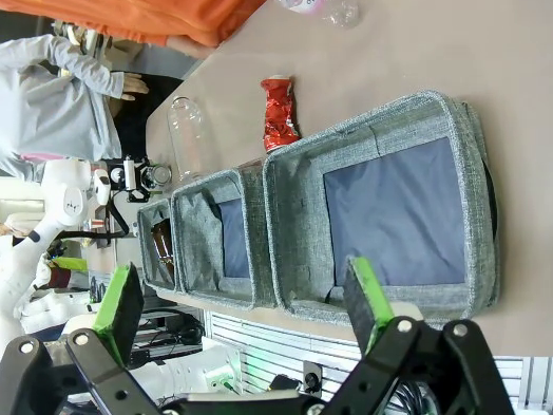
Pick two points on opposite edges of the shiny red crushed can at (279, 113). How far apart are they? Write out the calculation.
True size ≈ 4.6 cm
Edge pixels: (266, 115), (294, 111)
Size in the image = sqrt((294 - 266)^2 + (115 - 111)^2) = 28 px
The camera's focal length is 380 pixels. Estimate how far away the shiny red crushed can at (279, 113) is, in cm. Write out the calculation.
Depth = focal length * true size / size in the image = 380 * 4.6 / 28 = 62.4 cm
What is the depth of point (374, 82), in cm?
46.9
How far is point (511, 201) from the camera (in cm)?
30.8
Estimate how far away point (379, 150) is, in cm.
44.6
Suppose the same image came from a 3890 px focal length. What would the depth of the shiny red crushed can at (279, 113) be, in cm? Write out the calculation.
Depth = focal length * true size / size in the image = 3890 * 4.6 / 28 = 639.1 cm
